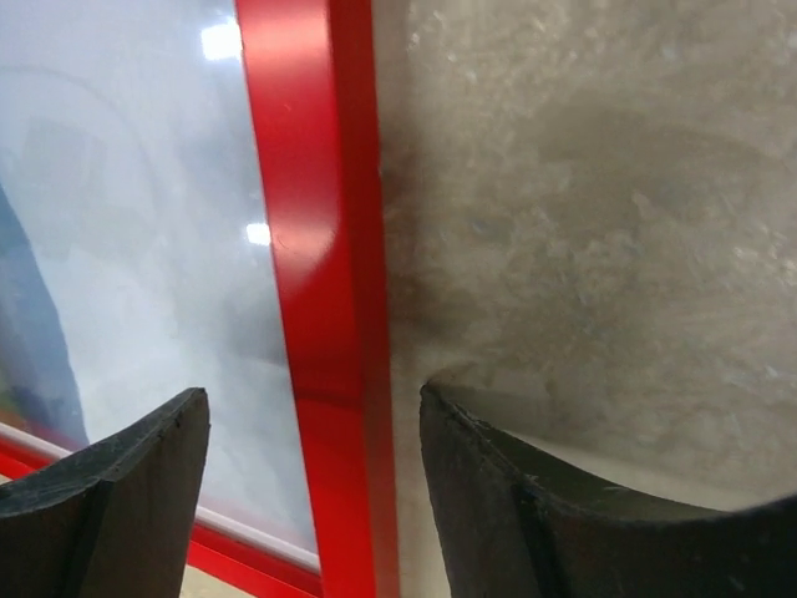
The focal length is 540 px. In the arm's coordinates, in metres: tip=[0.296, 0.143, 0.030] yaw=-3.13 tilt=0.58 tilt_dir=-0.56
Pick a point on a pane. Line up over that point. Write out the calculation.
Pane: pixel (24, 229)
Where the gripper would land: (313, 400)
Offset right in the image: about -0.132 m
Offset up in the image: about 0.021 m
Image right, in the arm's axes = (cos(yaw), sin(yaw)) = (cos(-3.13), sin(-3.13)) = (-1.000, -0.012)
Image up, in the arm's axes = (-sin(yaw), cos(yaw)) = (0.012, -1.000)
Move = offset right * image right + offset up * image up = -0.132 * (-1.000, -0.012) + 0.021 * (0.012, -1.000) = (0.132, -0.019) m
New position = tip + move = (0.296, 0.143) + (0.132, -0.019) = (0.428, 0.124) m
Distance to move = sqrt(0.132^2 + (-0.019)^2) = 0.133 m
Lined up to begin with (within 0.02 m)? 0.133 >= 0.02, so no
